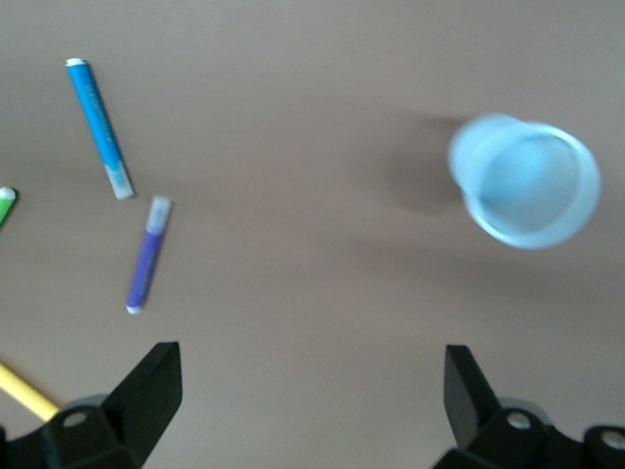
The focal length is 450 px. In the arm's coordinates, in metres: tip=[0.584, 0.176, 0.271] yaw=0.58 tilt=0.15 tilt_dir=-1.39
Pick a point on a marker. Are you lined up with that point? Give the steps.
Marker: at (79, 68)
Going straight down, the gripper lands at: (350, 183)
Error right in the picture ~ -0.246 m
Error up in the picture ~ 0.108 m
Picture right, in the arm's axes = (cos(yaw), sin(yaw)) = (cos(0.58), sin(0.58)) = (0.836, 0.548)
Picture up, in the arm's axes = (-sin(yaw), cos(yaw)) = (-0.548, 0.836)
Move = error right * picture right + error up * picture up = -0.246 * (0.836, 0.548) + 0.108 * (-0.548, 0.836) = (-0.265, -0.045) m
Target = tip + move = (0.584, 0.176) + (-0.265, -0.045) = (0.319, 0.131) m
Distance to move = sqrt((-0.265)**2 + (-0.045)**2) = 0.269 m
Lined up (within 0.02 m)? 0.269 >= 0.02, so no
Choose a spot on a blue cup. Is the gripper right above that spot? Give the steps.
Blue cup: at (526, 176)
Going straight down, the gripper lands at: (350, 183)
Error right in the picture ~ 0.162 m
Error up in the picture ~ 0.009 m
Picture right, in the arm's axes = (cos(yaw), sin(yaw)) = (cos(0.58), sin(0.58)) = (0.836, 0.548)
Picture up, in the arm's axes = (-sin(yaw), cos(yaw)) = (-0.548, 0.836)
Move = error right * picture right + error up * picture up = 0.162 * (0.836, 0.548) + 0.009 * (-0.548, 0.836) = (0.131, 0.096) m
Target = tip + move = (0.584, 0.176) + (0.131, 0.096) = (0.715, 0.272) m
Distance to move = sqrt(0.131**2 + 0.096**2) = 0.162 m
Lined up (within 0.02 m)? 0.162 >= 0.02, so no
